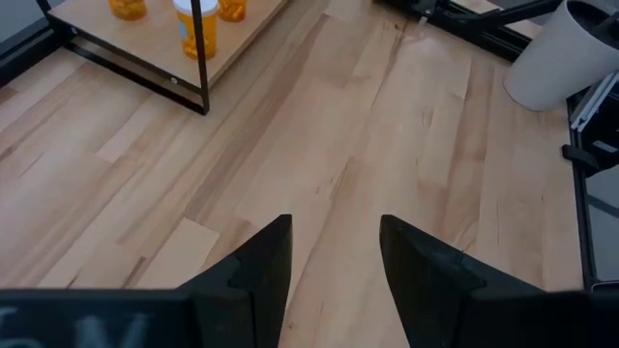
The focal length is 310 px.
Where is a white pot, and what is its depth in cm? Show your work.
Pixel: (560, 53)
Endpoints: (538, 34), (598, 80)
Size in the image = sqrt((598 - 538)^2 + (80 - 34)^2) = 76 px
Physical size ≈ 11.0 cm
Distance = focal length * physical size / size in the image = 310 * 11.0 / 76 = 44.9 cm
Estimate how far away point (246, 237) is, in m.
0.327
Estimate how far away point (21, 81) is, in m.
0.351
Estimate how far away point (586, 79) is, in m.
0.469
